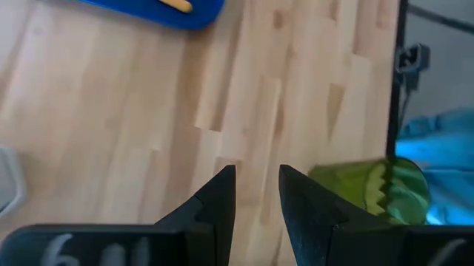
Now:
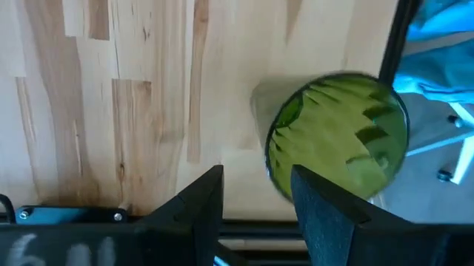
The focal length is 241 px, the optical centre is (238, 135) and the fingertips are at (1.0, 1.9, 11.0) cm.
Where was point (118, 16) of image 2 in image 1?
[229, 119]
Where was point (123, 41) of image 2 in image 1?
[230, 133]
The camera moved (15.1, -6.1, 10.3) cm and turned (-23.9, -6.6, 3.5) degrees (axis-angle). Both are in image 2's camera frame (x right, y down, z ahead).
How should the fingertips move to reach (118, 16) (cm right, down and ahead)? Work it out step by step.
Same point in image 1: (229, 119)
Lens distortion: small
With the camera's turn undone = (229, 119) rotated by (23.9, 6.6, -3.5) degrees = (253, 8)
Parallax in x = 253 - 118 = 135 px
Pixels from centre = 253 - 238 = 15 px
Depth = (focal length * move right - pixels from centre * move ahead) / parallax = (241 * 15.1 - 15 * 10.3) / 135 = (3639.1 - 154.5) / 135 = 3484.6 / 135 = 25.8 cm
Right of the camera ≈ -13.0 cm
Down from the camera ≈ -12.9 cm
Offset = (right, down, depth) - fingertips = (-13.0, -12.9, 25.8) - (1.0, 1.9, 11.0) = (-14.0, -14.8, 14.8) cm
Between the fingers? no
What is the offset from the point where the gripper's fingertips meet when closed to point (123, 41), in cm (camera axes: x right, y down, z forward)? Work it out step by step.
Same point in image 1: (230, 133)
Lens distortion: small
With the camera's turn undone = (230, 133) rotated by (23.9, 6.6, -3.5) degrees = (255, 25)
Parallax in x = 255 - 123 = 132 px
Pixels from centre = 255 - 238 = 17 px
Depth = (focal length * move right - pixels from centre * move ahead) / parallax = (241 * 15.1 - 17 * 10.3) / 132 = (3639.1 - 175.1) / 132 = 3464 / 132 = 26.2 cm
Right of the camera ≈ -12.7 cm
Down from the camera ≈ -10.3 cm
Offset = (right, down, depth) - fingertips = (-12.7, -10.3, 26.2) - (1.0, 1.9, 11.0) = (-13.7, -12.2, 15.2) cm
Between the fingers? no
